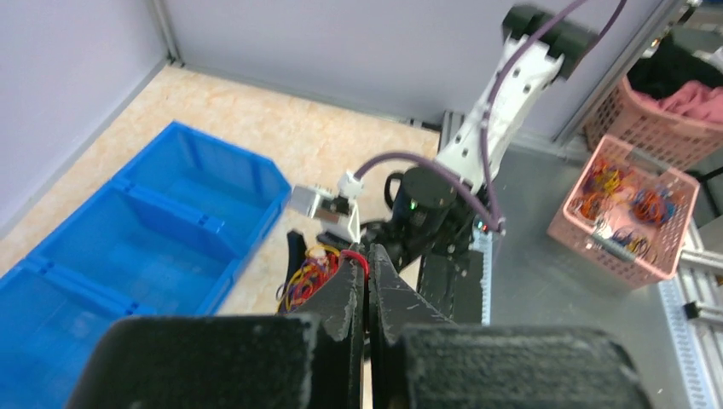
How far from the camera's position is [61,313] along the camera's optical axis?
21.96 inches

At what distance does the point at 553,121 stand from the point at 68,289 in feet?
3.228

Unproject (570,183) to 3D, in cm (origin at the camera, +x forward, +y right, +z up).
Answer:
(85.1, 47.2, 4.9)

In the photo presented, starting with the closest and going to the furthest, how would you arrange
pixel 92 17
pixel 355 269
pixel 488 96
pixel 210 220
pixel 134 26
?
pixel 355 269, pixel 488 96, pixel 210 220, pixel 92 17, pixel 134 26

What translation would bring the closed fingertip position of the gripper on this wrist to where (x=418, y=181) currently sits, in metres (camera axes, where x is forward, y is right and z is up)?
(0.222, 0.051, 0.042)

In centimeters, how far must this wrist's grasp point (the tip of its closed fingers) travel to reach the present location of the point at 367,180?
64.1

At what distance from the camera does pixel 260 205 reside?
71.4 cm

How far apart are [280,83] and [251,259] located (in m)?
0.517

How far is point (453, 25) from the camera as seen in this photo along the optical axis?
0.757m

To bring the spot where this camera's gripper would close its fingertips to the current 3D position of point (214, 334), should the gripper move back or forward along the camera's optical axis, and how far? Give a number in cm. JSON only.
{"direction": "back", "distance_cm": 11.5}

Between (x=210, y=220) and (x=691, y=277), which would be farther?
(x=691, y=277)

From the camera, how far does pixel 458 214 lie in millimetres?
467

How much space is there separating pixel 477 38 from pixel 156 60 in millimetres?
779

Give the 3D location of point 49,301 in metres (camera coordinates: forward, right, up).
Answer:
(0.537, -0.470, -0.143)

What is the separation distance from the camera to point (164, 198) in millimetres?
568

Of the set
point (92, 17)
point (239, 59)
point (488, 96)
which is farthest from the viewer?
point (239, 59)

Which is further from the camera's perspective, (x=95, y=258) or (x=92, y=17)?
(x=92, y=17)

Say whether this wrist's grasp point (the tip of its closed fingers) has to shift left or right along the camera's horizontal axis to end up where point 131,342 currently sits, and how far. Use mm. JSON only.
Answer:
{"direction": "left", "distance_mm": 22}

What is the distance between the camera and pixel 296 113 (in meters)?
0.872

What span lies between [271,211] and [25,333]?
38.7 cm

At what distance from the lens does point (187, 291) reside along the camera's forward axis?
1.978ft

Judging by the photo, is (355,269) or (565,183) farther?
(565,183)

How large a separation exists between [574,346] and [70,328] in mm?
716

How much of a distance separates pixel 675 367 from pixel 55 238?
1.005 m

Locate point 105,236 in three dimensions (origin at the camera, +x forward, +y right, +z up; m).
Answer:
(0.595, -0.428, -0.052)

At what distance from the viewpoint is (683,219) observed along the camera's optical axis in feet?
2.364

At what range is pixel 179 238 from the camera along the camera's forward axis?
63.0 cm
